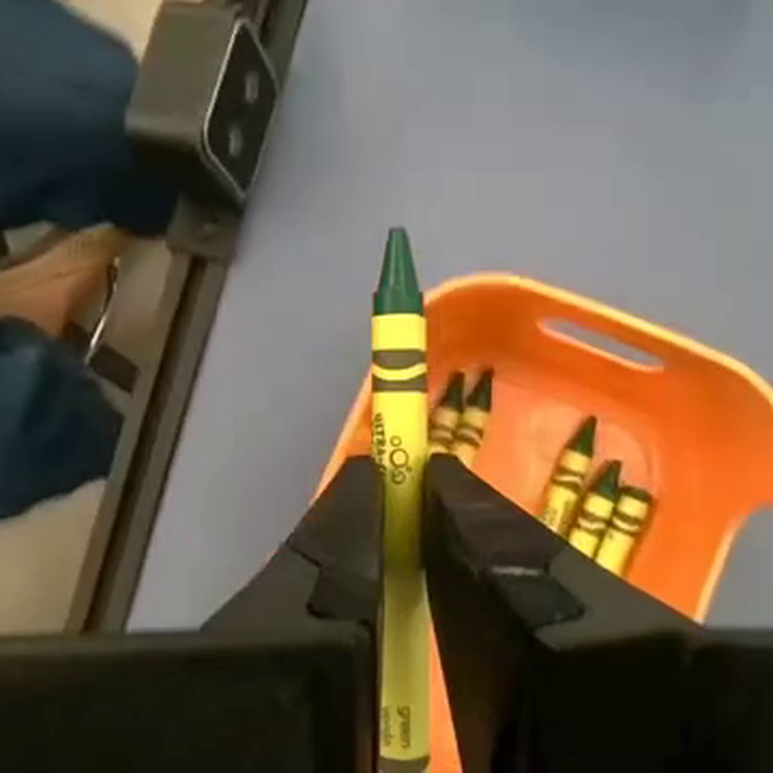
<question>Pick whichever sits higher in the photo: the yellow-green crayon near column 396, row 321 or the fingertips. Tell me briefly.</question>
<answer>The yellow-green crayon near column 396, row 321 is higher in the photo.</answer>
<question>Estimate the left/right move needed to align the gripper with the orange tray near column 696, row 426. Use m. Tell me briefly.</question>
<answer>Maybe 0.091 m right.</answer>
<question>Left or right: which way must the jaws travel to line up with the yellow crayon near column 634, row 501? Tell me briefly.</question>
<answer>Going by the photo, right.</answer>
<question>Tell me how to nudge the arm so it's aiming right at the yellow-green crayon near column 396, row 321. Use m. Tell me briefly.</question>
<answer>Approximately 0.002 m left and 0.028 m up.</answer>
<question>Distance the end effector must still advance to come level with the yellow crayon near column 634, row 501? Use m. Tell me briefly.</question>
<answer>Something like 0.090 m.</answer>
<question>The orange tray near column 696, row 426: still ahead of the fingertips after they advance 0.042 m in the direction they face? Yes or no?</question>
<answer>Yes</answer>
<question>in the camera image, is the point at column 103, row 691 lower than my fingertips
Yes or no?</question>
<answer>Yes.</answer>
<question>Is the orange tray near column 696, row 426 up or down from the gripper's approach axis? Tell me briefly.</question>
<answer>Move the gripper down.</answer>
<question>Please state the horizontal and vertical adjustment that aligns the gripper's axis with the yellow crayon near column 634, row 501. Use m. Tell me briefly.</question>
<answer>You'd move 0.080 m right and 0.052 m down.</answer>
